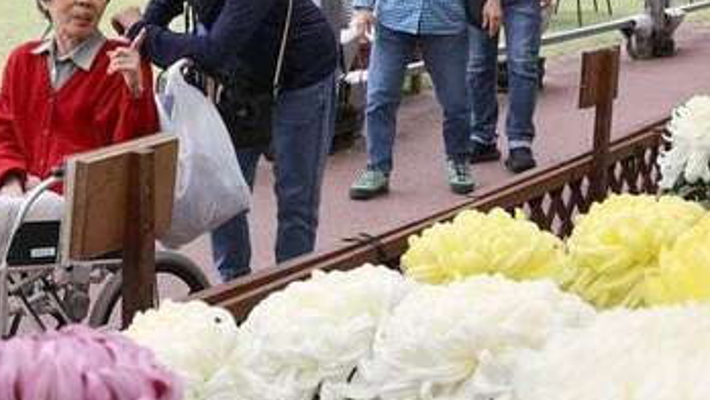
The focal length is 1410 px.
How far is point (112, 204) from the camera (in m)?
2.129
